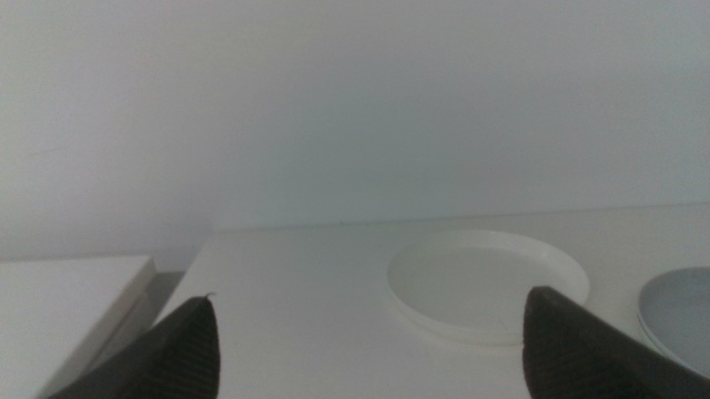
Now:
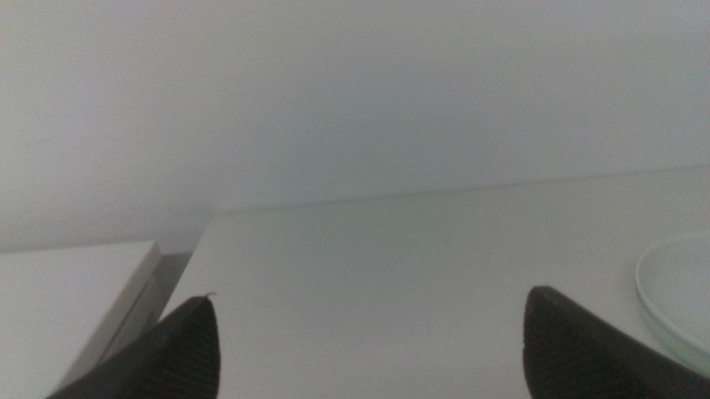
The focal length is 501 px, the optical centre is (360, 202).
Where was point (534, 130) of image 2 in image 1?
[535, 162]
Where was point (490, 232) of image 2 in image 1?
[490, 259]
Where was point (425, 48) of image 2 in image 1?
[430, 76]
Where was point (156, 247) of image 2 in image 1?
[152, 262]
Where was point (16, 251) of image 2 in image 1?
[9, 262]
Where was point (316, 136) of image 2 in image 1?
[319, 159]
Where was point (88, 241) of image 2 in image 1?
[83, 255]
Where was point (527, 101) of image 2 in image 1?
[529, 133]
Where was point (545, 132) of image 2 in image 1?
[546, 165]
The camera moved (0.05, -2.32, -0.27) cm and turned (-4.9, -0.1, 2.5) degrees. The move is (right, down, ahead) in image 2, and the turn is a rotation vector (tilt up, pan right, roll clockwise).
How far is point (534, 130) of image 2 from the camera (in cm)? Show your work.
Match in image 1: (535, 162)
Lens distortion: small
Corrected for the turn = (535, 162) rotated by (4.9, 0.1, -2.5) degrees = (535, 111)
Parallax in y = 111 - 130 = -19 px
Pixels from centre = 111 - 202 = -91 px
Depth = (focal length * move down - pixels from centre * move ahead) / parallax = (501 * (-2.32) - (-91) * (-0.27)) / (-19) = (-1162.32 - 24.57) / (-19) = -1186.89 / (-19) = 62.5 cm
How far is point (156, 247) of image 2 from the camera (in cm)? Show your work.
Match in image 1: (152, 262)
Lens distortion: small
Corrected for the turn = (152, 262) rotated by (4.9, 0.1, -2.5) degrees = (156, 228)
Parallax in y = 228 - 247 = -19 px
Pixels from centre = 228 - 202 = 26 px
Depth = (focal length * move down - pixels from centre * move ahead) / parallax = (501 * (-2.32) - 26 * (-0.27)) / (-19) = (-1162.32 - (-7.02)) / (-19) = -1155.3 / (-19) = 60.8 cm
